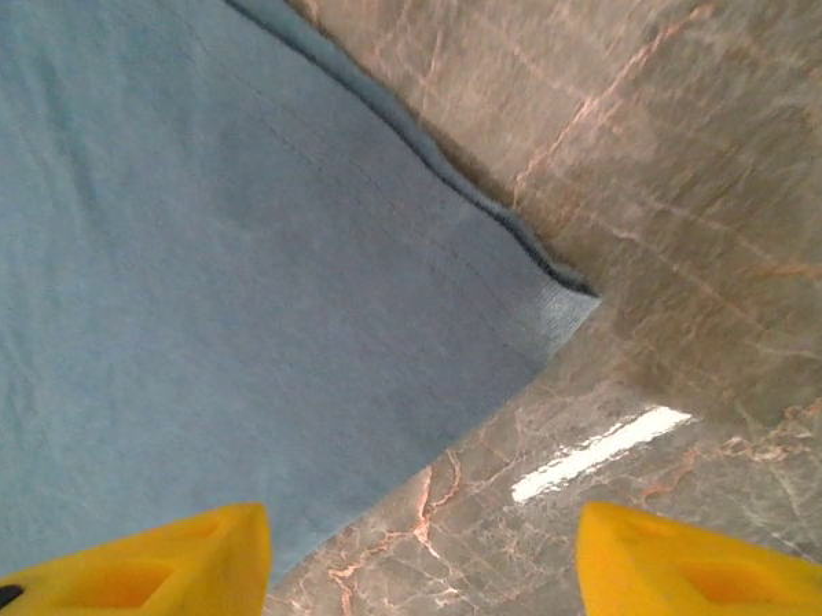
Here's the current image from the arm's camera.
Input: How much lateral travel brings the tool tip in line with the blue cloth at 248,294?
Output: 4.7 centimetres to the left.
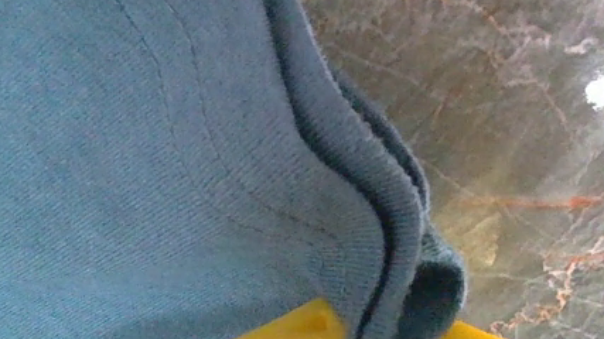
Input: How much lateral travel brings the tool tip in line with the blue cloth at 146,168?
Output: 3.5 centimetres to the left.
